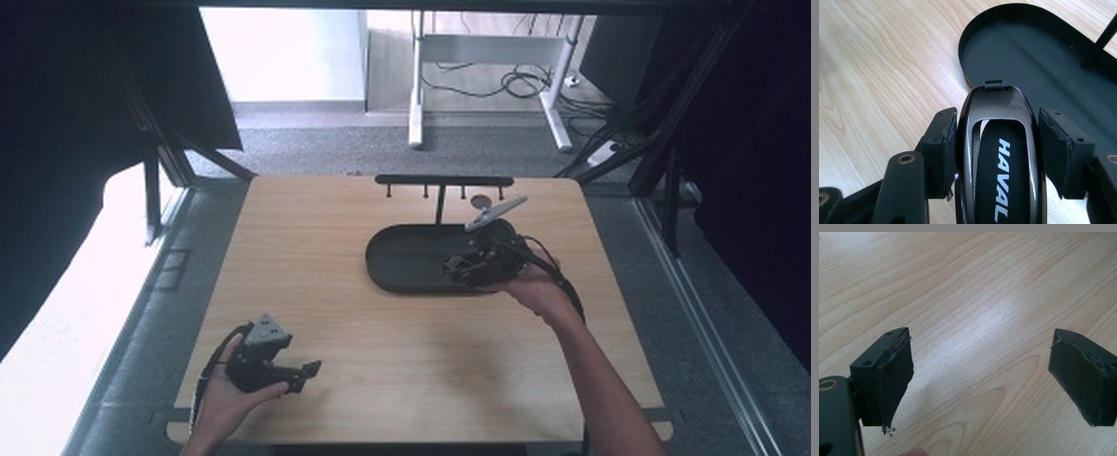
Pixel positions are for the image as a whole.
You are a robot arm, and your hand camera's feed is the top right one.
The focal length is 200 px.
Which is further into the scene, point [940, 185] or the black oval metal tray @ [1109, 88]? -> Depth comparison of point [940, 185] and the black oval metal tray @ [1109, 88]: the farther is the black oval metal tray @ [1109, 88].
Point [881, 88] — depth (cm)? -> The estimated depth of point [881, 88] from the camera is 29.4 centimeters.
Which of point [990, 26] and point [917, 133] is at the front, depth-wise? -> Of point [990, 26] and point [917, 133], the camera is closer to point [917, 133].
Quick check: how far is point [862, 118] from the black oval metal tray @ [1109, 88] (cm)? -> The real-world distance between point [862, 118] and the black oval metal tray @ [1109, 88] is approximately 33.3 centimeters.
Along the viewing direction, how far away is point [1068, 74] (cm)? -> Seen from the camera, point [1068, 74] lies at a depth of 27.0 centimeters.
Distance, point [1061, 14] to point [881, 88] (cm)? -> The segment joining point [1061, 14] and point [881, 88] has a length of 29.5 centimeters.
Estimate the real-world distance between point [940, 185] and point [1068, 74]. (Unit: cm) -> Between point [940, 185] and point [1068, 74], the distance is 25.7 centimeters.
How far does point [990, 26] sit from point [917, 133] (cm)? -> The Euclidean distance from point [917, 133] to point [990, 26] measures 19.3 centimeters.
